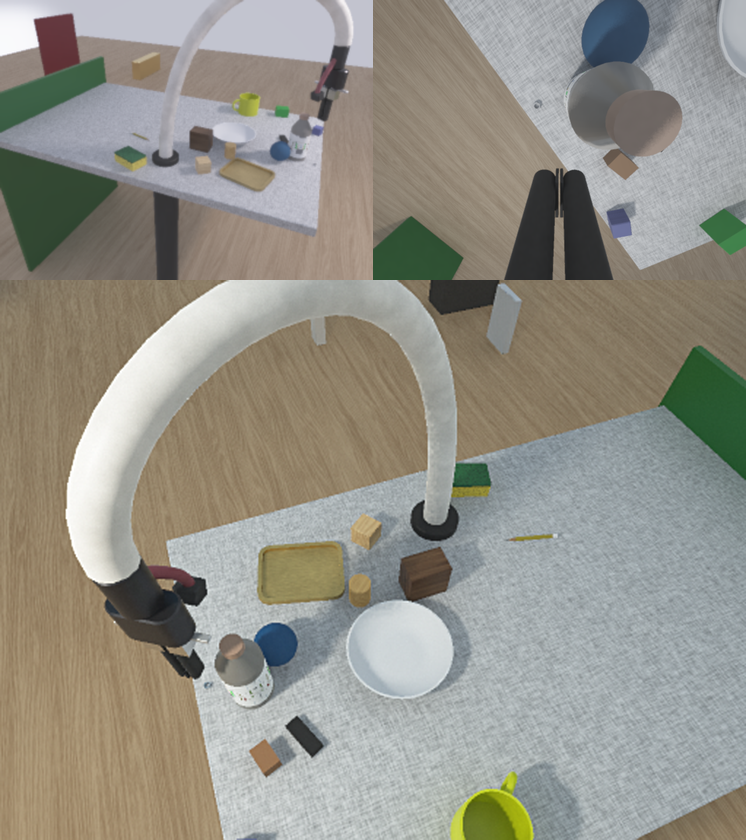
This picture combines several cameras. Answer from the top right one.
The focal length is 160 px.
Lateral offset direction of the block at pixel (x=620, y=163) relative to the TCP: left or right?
Hmm, right.
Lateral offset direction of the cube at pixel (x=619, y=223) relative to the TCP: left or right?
Hmm, right.
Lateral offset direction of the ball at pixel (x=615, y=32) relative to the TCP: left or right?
Hmm, right.
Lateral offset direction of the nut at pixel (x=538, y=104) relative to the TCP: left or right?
Hmm, left.
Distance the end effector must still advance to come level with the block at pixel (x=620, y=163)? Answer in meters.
0.121 m along the approach axis.
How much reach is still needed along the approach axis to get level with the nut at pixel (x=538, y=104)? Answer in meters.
The nut at pixel (x=538, y=104) is 0.141 m ahead.
